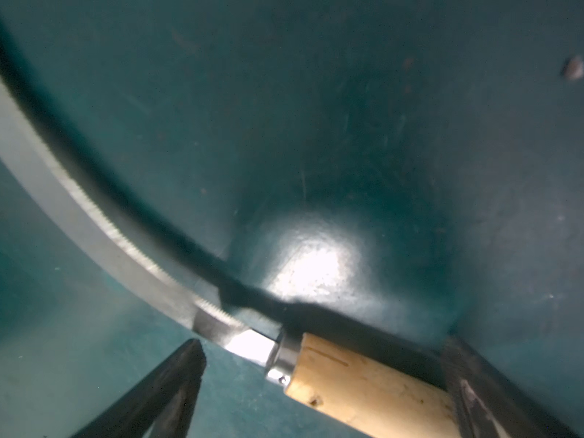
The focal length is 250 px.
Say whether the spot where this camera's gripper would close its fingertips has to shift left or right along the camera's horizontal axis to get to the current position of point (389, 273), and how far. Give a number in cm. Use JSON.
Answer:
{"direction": "right", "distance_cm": 2.5}

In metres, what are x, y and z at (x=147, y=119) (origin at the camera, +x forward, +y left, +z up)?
(0.079, 0.044, 0.029)

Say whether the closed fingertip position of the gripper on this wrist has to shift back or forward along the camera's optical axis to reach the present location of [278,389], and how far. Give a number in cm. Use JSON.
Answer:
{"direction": "forward", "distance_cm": 2.4}

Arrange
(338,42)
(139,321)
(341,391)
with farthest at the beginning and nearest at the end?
(139,321) > (341,391) > (338,42)

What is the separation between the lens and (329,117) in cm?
6.7

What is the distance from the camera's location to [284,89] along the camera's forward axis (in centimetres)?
6.7

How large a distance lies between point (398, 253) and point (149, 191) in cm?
8.7

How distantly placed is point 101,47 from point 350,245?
9.1 centimetres

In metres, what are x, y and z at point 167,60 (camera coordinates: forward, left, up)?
(0.071, 0.034, 0.041)

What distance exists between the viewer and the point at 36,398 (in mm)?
169

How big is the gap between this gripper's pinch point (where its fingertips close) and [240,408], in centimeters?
6.6

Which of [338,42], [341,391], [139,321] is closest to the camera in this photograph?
[338,42]

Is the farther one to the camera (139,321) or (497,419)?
(139,321)

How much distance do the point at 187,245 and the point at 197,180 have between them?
0.083 ft

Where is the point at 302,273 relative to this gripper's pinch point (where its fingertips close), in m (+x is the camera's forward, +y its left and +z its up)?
(-0.005, 0.005, 0.031)

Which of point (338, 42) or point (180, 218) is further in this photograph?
point (180, 218)

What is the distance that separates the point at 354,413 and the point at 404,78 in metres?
0.098

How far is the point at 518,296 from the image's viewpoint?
7.6 centimetres

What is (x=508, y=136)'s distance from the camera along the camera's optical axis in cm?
5.9

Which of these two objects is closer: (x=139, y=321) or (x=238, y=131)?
(x=238, y=131)

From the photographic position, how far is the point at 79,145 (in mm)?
89

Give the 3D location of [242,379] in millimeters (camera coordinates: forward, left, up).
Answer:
(121, 23, -72)

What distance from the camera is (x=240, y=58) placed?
0.218ft

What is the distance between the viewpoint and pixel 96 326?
0.127 m

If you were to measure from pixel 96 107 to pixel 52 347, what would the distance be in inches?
5.13

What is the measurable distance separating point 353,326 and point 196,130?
8.5 centimetres

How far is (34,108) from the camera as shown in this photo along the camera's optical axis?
0.284 ft
